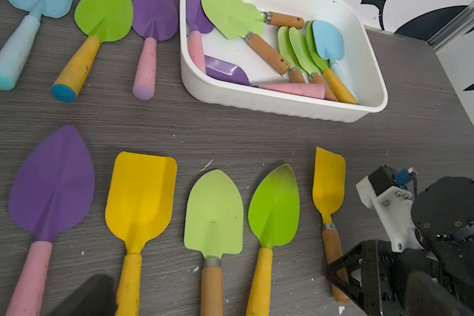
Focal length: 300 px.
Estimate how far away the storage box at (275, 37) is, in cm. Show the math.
True size ≈ 34.4 cm
Edge pixels: (180, 23), (373, 53)
Apparent size = √((373 - 180)² + (53 - 23)²) = 195 px
Depth = focal length · true size / apparent size = 300 · 34.4 / 195 = 52.9 cm
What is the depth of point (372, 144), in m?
0.548
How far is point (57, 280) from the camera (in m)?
0.280
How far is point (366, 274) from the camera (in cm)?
30.5
